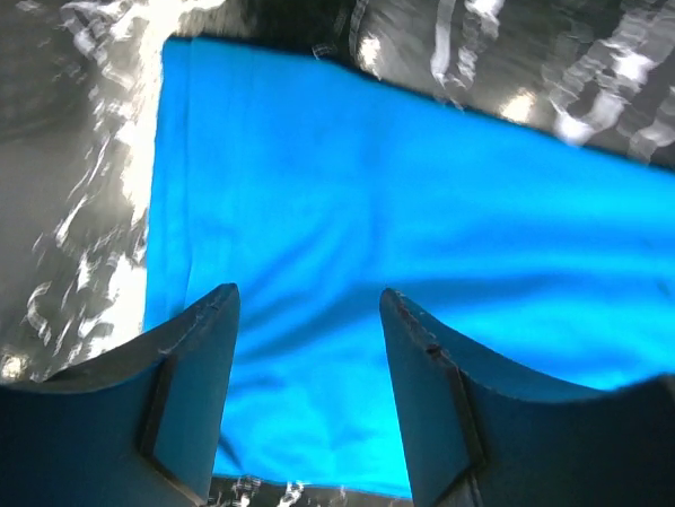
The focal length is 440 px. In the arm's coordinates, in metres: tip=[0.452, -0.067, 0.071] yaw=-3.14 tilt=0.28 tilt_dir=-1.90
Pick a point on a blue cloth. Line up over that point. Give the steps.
Blue cloth: pixel (315, 185)
Going straight down, the gripper lands at: (300, 214)
Offset right in the picture ≈ 0.007 m
Offset up in the picture ≈ 0.014 m
Picture right, in the arm's axes = (cos(yaw), sin(yaw)) = (cos(-3.14), sin(-3.14)) = (-1.000, -0.002)
Picture up, in the arm's axes = (-sin(yaw), cos(yaw)) = (0.002, -1.000)
Move = offset right * picture right + offset up * picture up = 0.007 * (-1.000, -0.002) + 0.014 * (0.002, -1.000) = (-0.007, -0.014) m
New position = tip + move = (0.452, -0.067) + (-0.007, -0.014) = (0.445, -0.081) m
Length of the move = sqrt((-0.007)^2 + (-0.014)^2) = 0.016 m
Lined up already (within 0.02 m)? 0.016 < 0.02, so yes
